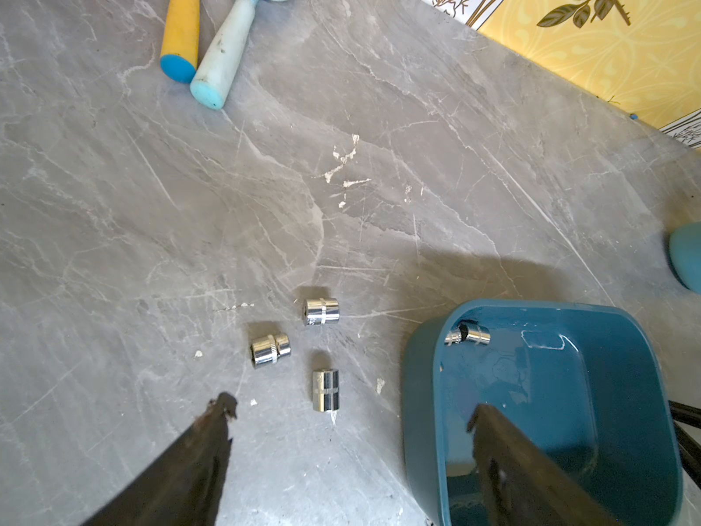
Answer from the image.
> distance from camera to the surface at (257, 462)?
Approximately 20.2 cm.
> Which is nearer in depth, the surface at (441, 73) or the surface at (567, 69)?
The surface at (441, 73).
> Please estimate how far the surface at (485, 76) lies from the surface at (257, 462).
Approximately 45.6 cm.
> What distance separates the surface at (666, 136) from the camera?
Approximately 52.1 cm.
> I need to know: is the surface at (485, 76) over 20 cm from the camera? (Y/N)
Y.
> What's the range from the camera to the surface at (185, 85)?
Approximately 23.5 cm.
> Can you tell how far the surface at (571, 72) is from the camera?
Approximately 46.1 cm.
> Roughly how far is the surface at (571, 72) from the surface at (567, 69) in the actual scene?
Approximately 1.1 cm.
